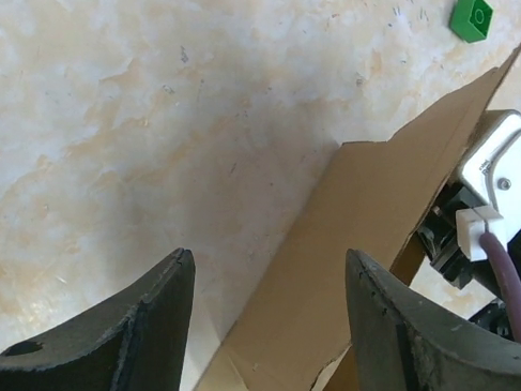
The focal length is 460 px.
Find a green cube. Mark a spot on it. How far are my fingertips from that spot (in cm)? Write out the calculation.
Where the fingertips would meet: at (268, 261), depth ≈ 14.9 cm
Green cube: at (470, 21), depth ≈ 42.9 cm
Ahead = object depth − fingertip depth = 42.9 − 14.9 = 28.0 cm
Right of the fingertips ≈ 18.8 cm
Down from the fingertips ≈ -18.7 cm
Distance = √(ahead² + right² + down²) = √(28.0² + 18.8² + (-18.7)²) = 38.6 cm
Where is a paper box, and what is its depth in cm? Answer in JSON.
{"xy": [376, 188], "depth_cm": 26.4}
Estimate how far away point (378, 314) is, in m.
0.103
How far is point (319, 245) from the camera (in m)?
0.293
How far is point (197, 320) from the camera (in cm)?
31.3
